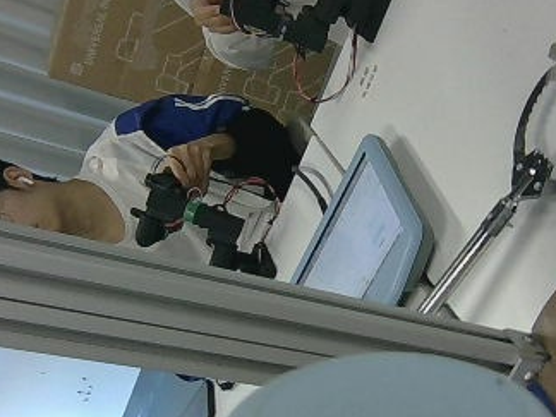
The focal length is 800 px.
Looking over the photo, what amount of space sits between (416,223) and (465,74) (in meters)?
0.18

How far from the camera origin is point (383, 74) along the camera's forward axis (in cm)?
104.1

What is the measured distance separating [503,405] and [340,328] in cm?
36.2

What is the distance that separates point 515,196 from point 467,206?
0.10 m

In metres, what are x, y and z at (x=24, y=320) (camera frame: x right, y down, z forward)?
(-0.132, 0.059, 0.426)

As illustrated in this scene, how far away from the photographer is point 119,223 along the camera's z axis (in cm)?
152.3

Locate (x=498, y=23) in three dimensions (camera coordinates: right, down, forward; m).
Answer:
(0.231, -0.194, 0.833)

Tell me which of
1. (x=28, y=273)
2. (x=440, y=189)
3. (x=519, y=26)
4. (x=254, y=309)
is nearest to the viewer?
(x=28, y=273)

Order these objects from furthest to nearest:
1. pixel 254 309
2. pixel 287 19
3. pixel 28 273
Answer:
pixel 287 19 > pixel 254 309 > pixel 28 273

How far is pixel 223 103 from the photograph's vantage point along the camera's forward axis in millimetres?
1573

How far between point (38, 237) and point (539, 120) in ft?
1.61

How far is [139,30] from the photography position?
282.0cm

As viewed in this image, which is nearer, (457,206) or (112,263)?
(112,263)

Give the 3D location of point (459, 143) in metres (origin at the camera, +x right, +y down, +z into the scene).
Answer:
(0.194, -0.070, 0.847)

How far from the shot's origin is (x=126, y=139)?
5.110 ft

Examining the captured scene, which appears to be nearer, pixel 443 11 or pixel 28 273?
pixel 28 273

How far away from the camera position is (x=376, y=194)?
920mm

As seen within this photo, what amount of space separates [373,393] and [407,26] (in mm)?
928

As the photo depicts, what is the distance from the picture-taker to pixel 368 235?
0.92 metres

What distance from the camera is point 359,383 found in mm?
138

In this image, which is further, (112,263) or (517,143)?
(517,143)

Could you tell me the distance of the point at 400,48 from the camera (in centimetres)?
101.8

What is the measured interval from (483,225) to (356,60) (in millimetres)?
463
